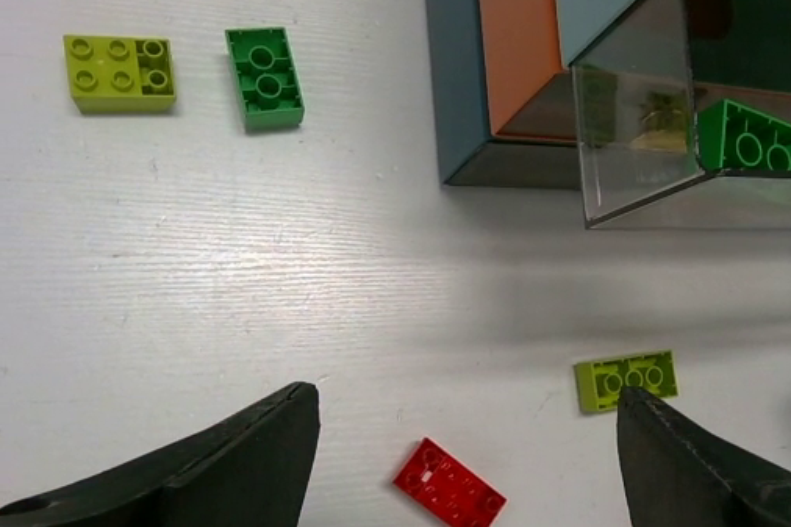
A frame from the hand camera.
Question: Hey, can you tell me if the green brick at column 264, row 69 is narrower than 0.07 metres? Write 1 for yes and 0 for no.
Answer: 1

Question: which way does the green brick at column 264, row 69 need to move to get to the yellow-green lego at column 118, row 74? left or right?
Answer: left

